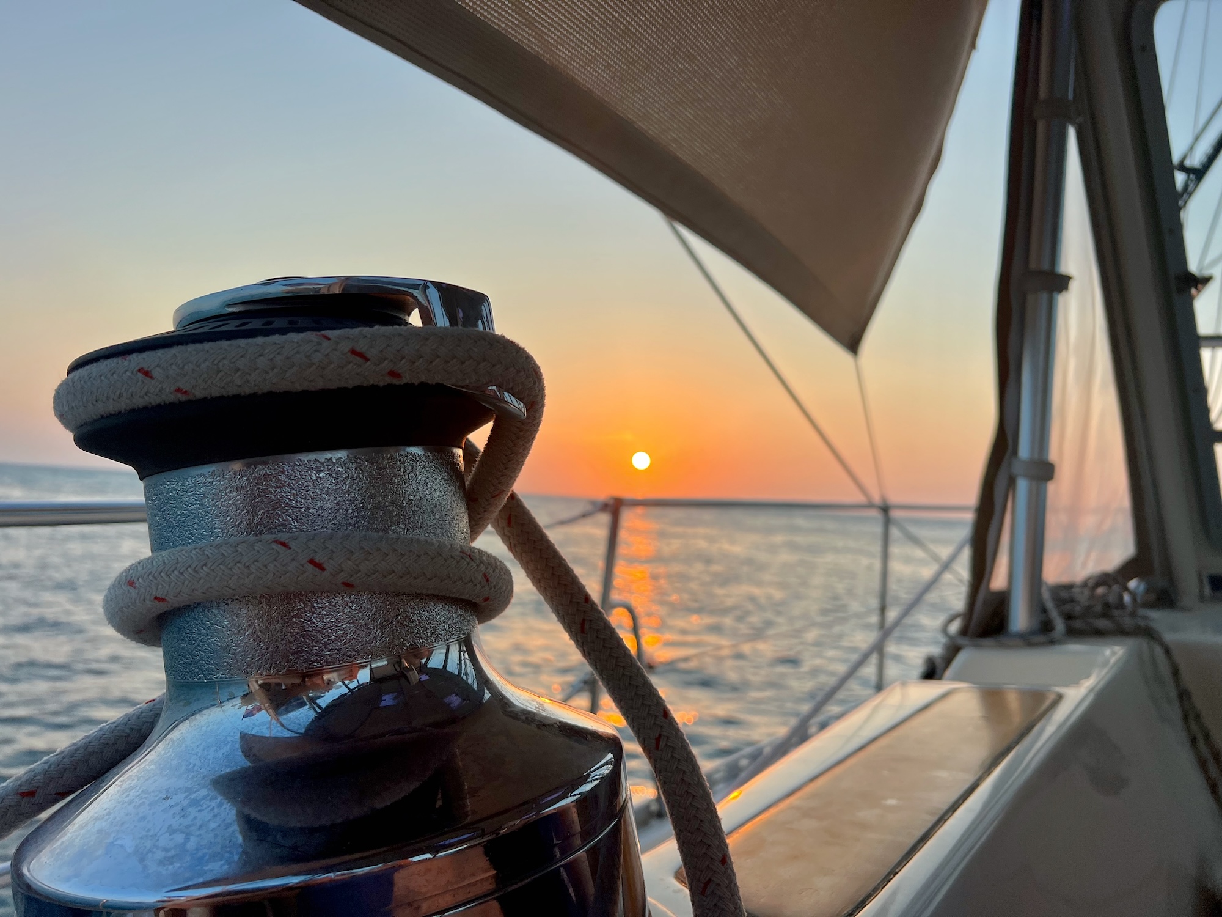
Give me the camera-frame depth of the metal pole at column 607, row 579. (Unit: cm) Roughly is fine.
303 cm
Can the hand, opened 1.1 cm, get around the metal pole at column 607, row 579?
no
